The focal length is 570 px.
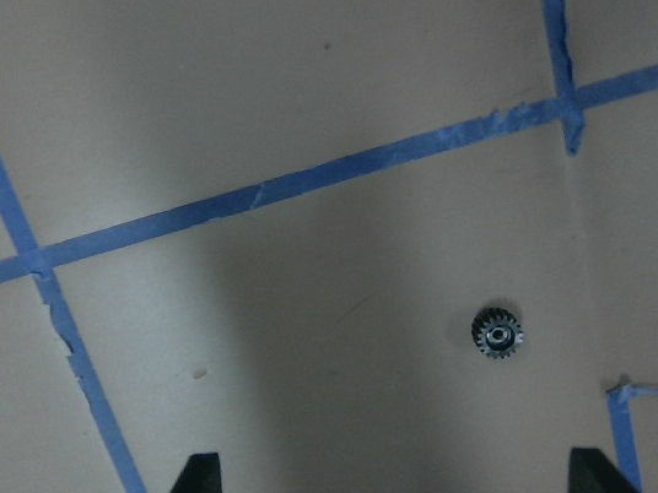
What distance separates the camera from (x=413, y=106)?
0.226 meters

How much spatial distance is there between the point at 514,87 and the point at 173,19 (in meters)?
0.135

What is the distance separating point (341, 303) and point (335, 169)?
0.190 ft

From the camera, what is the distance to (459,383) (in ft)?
0.841

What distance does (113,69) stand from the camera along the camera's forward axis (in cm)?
22.3

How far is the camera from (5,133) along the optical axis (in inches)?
9.00

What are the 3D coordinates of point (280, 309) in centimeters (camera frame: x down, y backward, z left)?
(2.8, -24.7, 2.1)

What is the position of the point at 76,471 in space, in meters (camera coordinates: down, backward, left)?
(0.105, -0.266, 0.117)

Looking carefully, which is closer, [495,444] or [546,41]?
[546,41]

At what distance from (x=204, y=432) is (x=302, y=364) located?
0.186 ft

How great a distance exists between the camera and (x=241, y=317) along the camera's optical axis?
0.248m

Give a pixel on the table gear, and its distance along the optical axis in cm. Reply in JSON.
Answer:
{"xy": [499, 334], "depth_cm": 25.0}

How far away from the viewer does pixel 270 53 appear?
0.726ft

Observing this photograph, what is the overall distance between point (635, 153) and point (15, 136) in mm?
250

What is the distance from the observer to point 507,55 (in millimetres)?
221

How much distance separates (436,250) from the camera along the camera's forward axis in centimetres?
24.1

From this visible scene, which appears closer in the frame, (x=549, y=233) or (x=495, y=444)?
(x=549, y=233)

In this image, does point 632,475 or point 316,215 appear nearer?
point 316,215
